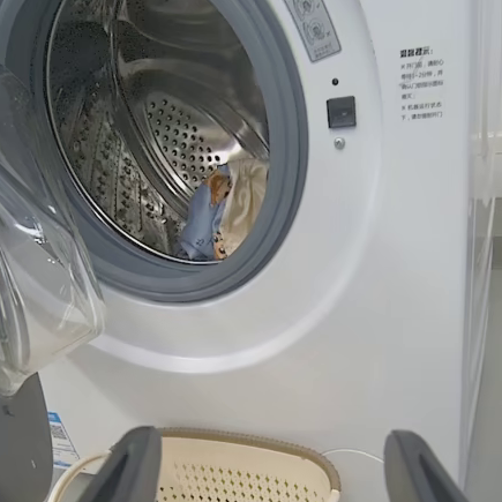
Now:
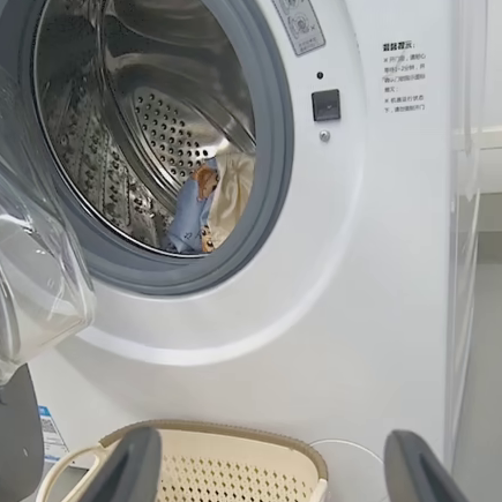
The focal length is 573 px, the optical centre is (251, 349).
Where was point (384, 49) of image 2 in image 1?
[401, 55]
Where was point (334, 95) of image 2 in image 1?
[349, 101]
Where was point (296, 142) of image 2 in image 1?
[310, 148]
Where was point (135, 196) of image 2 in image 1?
[147, 202]
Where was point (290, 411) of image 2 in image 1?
[302, 420]
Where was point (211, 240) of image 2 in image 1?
[224, 247]
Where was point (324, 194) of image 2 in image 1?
[339, 201]
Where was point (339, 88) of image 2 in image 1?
[355, 94]
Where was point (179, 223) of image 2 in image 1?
[191, 229]
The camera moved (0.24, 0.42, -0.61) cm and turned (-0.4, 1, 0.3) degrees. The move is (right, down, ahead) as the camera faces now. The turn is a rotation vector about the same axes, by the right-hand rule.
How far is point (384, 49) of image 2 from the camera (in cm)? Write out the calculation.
In image 1: (401, 55)
Lens distortion: small
With the camera's turn undone = (401, 55) rotated by (0.4, -1, -0.3) degrees = (389, 50)
Parallax in x = 389 - 384 = 5 px, too small to triangulate
Estimated depth ≈ 38.0 cm
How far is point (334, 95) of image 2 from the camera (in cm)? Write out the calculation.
In image 1: (349, 101)
Lens distortion: small
With the camera's turn undone = (349, 101) rotated by (0.4, -1, -0.3) degrees = (338, 96)
Parallax in x = 338 - 334 = 4 px, too small to triangulate
Estimated depth ≈ 42.3 cm
